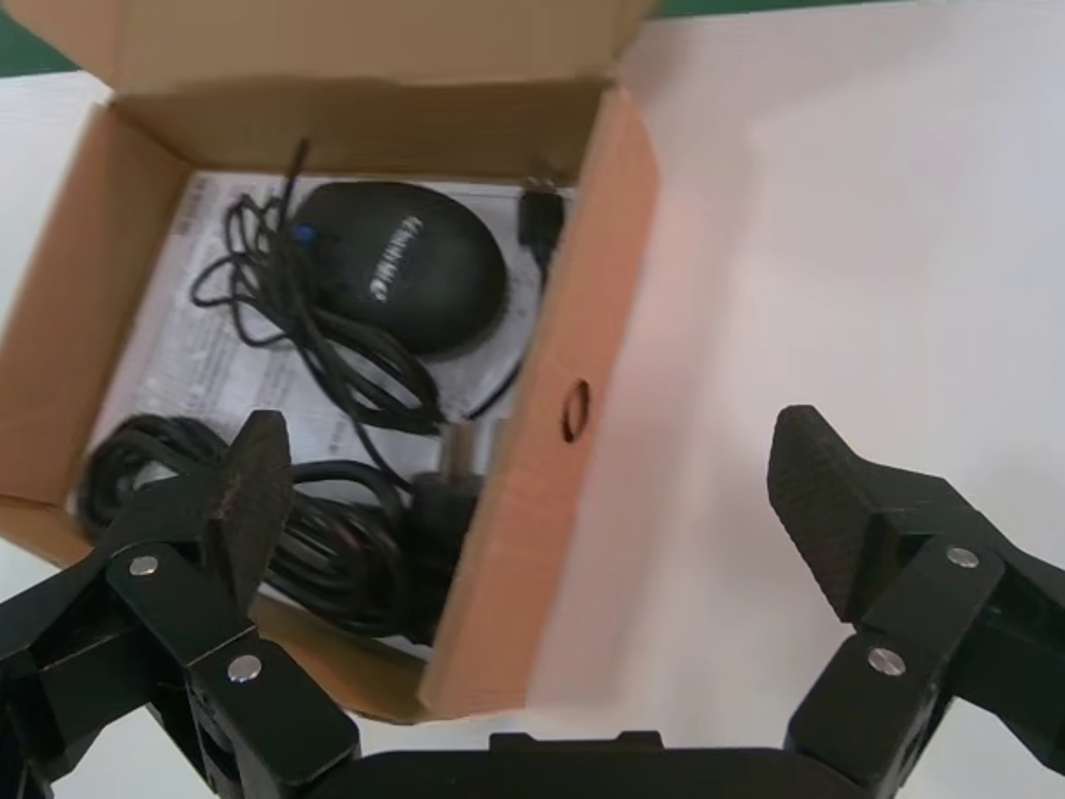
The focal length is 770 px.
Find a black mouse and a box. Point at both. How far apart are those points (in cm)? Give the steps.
Black mouse: at (409, 272), depth ≈ 23.4 cm
Box: at (430, 62), depth ≈ 22.6 cm
Offset in the image plane ≈ 6.2 cm
Depth offset = 23.4 − 22.6 = 0.8 cm
Distance = √(offset in the image plane² + depth offset²) = √(6.2² + 0.8²) = 6.3 cm
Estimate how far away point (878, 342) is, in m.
0.204
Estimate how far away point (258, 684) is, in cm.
7.8
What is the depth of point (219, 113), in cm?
28.5
